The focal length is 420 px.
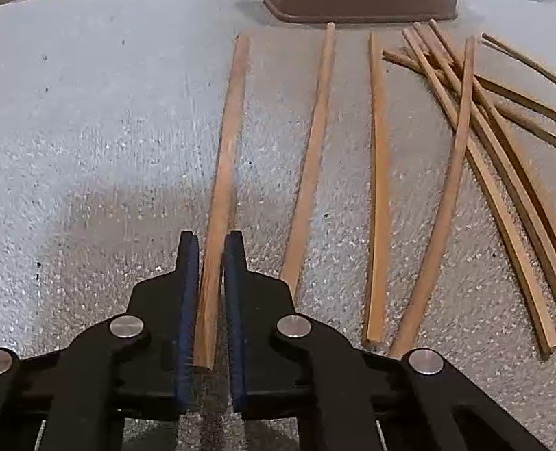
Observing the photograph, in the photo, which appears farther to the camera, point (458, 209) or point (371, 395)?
point (458, 209)

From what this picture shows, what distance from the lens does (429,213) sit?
176mm

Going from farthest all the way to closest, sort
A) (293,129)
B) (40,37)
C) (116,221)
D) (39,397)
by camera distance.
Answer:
(40,37)
(293,129)
(116,221)
(39,397)

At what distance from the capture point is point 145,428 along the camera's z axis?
4.37 inches

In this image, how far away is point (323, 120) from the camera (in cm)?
21.3

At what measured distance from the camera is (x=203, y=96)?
22.5 cm

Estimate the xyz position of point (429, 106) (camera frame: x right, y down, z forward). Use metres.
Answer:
(0.091, -0.066, 0.231)

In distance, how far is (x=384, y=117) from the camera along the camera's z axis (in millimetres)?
217

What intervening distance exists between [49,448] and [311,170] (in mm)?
159

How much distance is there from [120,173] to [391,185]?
0.122m

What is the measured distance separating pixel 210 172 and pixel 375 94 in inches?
4.38

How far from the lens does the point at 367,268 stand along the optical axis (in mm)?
156

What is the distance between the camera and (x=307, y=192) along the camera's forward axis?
17.9cm

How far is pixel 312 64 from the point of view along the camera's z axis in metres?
0.255

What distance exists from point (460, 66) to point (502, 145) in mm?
76

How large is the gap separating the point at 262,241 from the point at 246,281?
0.063 metres

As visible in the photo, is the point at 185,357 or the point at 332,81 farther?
the point at 332,81

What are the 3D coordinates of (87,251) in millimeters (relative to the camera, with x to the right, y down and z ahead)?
(-72, 12, 150)

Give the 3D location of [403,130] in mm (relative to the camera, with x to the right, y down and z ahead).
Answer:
(68, -48, 214)

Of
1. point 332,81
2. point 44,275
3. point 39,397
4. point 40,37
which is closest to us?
point 39,397

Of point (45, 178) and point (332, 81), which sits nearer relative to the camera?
point (45, 178)

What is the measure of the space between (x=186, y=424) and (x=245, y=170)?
11.2 cm

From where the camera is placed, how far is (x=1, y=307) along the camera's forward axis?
128 mm
